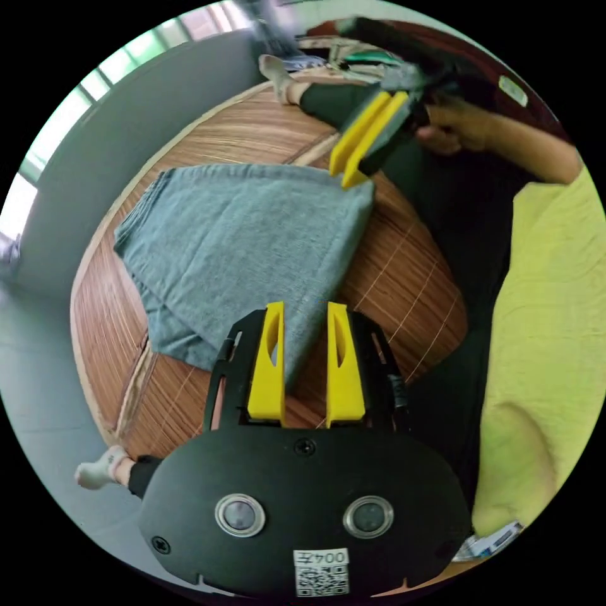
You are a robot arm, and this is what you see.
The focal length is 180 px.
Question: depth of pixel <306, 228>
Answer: 230mm

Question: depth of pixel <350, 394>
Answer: 68mm

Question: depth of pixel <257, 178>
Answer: 256mm

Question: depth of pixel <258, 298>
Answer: 226mm

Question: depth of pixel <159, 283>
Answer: 254mm

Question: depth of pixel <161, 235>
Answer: 272mm

